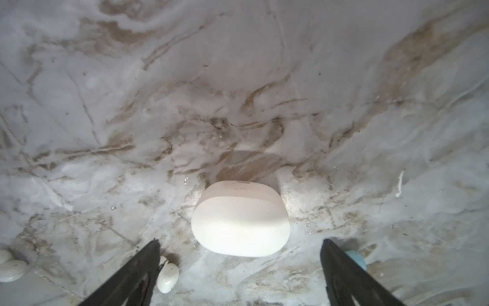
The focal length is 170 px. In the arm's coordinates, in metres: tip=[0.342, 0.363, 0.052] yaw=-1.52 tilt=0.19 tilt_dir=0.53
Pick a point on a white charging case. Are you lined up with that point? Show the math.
White charging case: pixel (240, 218)
Spot straight below the gripper: (243, 238)
Gap right in the picture ≈ -0.002 m
Gap up in the picture ≈ 0.013 m
Picture right, in the arm's axes = (cos(yaw), sin(yaw)) = (cos(-1.52), sin(-1.52)) = (0.051, -0.999)
Picture up, in the arm's axes = (-sin(yaw), cos(yaw)) = (0.999, 0.051)
Move = gap right * picture right + gap up * picture up = -0.002 * (0.051, -0.999) + 0.013 * (0.999, 0.051) = (0.013, 0.003) m
Target = tip + move = (0.342, 0.363) + (0.013, 0.003) = (0.355, 0.366) m
Distance to move = sqrt(0.013^2 + 0.003^2) = 0.013 m
Lined up (within 0.02 m)? 0.013 < 0.02, so yes
